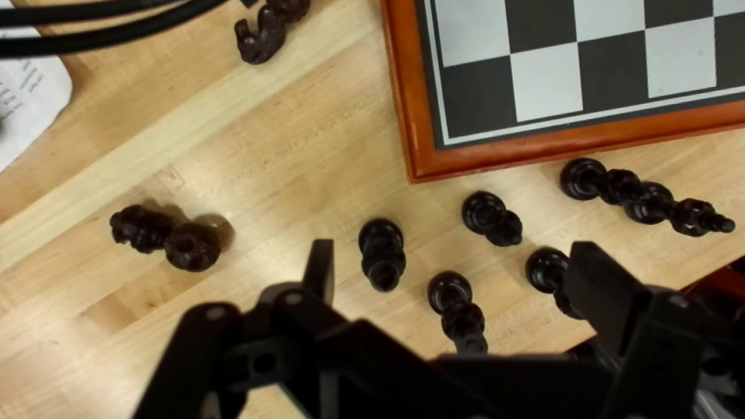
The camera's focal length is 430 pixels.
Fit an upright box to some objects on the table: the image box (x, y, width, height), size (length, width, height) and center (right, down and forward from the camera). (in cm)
black chess piece: [358, 219, 48, 73], [2.9, 1.9, 8.2], [0.5, 2.3, 25.3] cm
dark brown figurine: [110, 205, 111, 67], [6.9, 2.7, 3.1], [-13.2, 1.7, 28.0] cm
black chess piece: [560, 158, 86, 47], [2.6, 2.1, 6.1], [13.3, -1.6, 25.4] cm
black chess piece: [462, 191, 61, 56], [2.4, 2.3, 6.6], [7.2, 0.7, 25.7] cm

